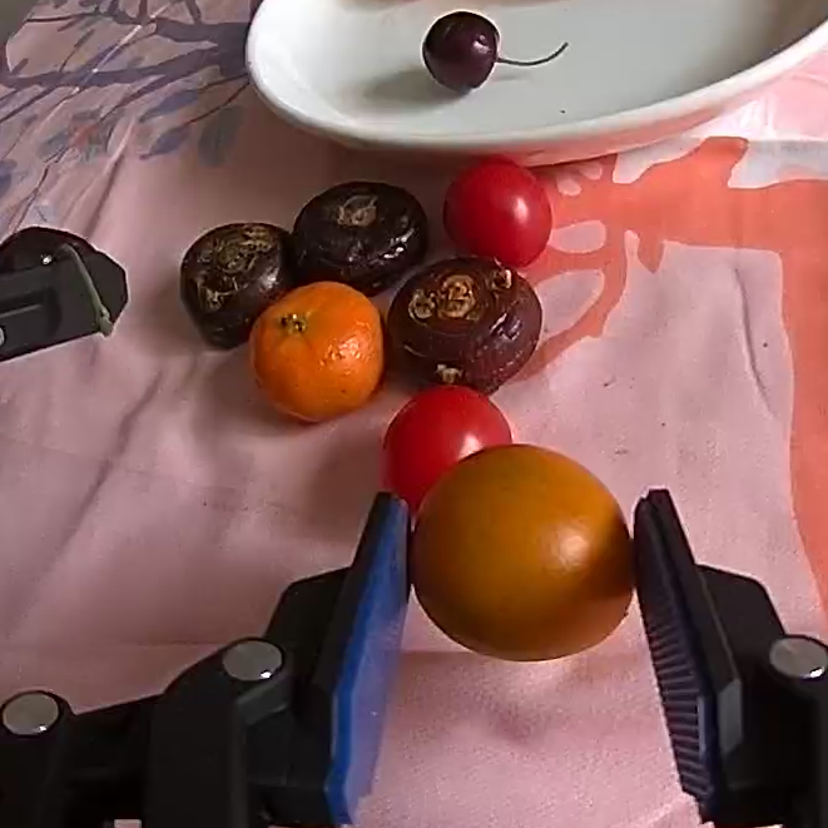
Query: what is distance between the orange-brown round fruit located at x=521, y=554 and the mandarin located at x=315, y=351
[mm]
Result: 101 millimetres
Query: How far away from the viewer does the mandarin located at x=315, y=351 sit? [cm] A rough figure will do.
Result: 19 centimetres
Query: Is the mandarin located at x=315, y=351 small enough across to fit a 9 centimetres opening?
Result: yes
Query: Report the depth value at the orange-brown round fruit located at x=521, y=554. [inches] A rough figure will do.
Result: 4 inches
